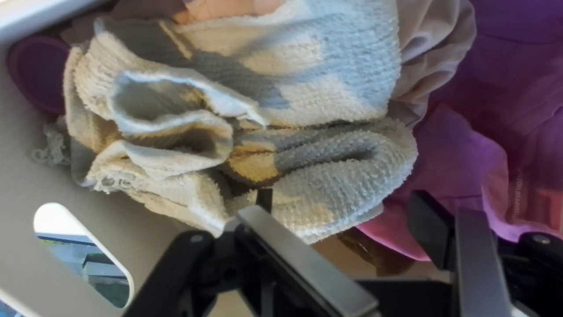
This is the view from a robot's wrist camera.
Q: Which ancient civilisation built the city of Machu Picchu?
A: Machu Picchu was built by the Inca civilisation in the fifteenth century.
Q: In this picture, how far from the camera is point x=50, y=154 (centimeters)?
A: 21.3 centimetres
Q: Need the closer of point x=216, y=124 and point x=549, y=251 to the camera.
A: Point x=549, y=251
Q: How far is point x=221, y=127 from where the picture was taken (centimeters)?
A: 18.7 centimetres
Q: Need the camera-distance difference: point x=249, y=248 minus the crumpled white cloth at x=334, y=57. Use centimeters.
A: -3.9 centimetres
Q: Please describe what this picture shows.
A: The picture shows a close view from above of a gripper reaching towards crumpled fabrics in a pale container that has a cut-out opening in its side.
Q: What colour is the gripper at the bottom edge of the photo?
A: The gripper is mainly black, with some grey surfaces.
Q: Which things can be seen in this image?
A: In view are a folded whitish textured cloth, pink and purple fabrics, a pale container with an opening in its side, and a dark gripper.
